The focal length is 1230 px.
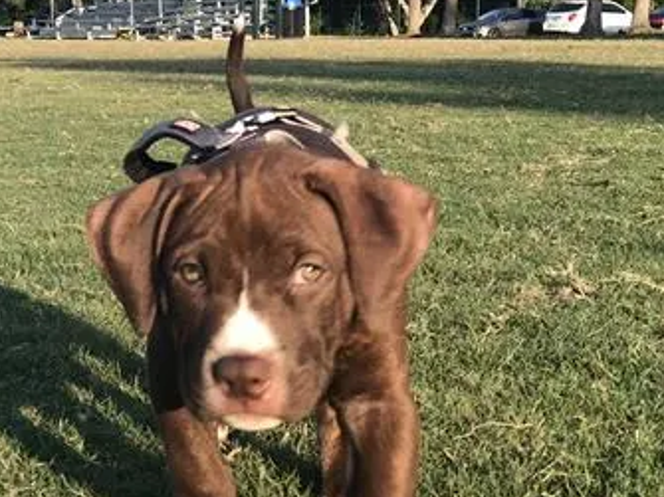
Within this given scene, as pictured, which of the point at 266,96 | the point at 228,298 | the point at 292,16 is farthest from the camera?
the point at 292,16

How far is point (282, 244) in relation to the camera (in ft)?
8.79

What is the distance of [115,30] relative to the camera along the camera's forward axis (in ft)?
176

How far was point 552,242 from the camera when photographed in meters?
6.67

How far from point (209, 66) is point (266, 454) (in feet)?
70.6

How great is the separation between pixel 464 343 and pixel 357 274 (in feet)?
7.48

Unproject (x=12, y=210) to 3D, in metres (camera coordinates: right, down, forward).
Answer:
(-2.17, -0.26, 8.21)

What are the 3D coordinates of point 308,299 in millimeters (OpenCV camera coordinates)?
(-53, 113, 2698)

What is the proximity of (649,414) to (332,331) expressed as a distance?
1.74m

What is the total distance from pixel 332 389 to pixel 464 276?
10.4 ft

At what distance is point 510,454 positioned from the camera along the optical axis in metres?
3.82

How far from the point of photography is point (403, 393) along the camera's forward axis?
2924mm

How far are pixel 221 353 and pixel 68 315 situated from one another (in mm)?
3148

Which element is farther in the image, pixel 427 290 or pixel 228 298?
pixel 427 290

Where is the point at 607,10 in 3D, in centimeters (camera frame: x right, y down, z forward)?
(1198, -1038, 5472)

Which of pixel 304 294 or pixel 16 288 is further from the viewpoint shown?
pixel 16 288

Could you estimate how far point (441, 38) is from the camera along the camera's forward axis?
4429 centimetres

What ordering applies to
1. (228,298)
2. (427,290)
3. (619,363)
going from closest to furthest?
(228,298) < (619,363) < (427,290)

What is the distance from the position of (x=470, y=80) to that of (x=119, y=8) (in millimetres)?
39443

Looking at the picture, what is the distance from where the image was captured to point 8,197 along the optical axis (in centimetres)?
879

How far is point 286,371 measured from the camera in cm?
259

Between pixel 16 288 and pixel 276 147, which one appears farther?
pixel 16 288

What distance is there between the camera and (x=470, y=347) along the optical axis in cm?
491
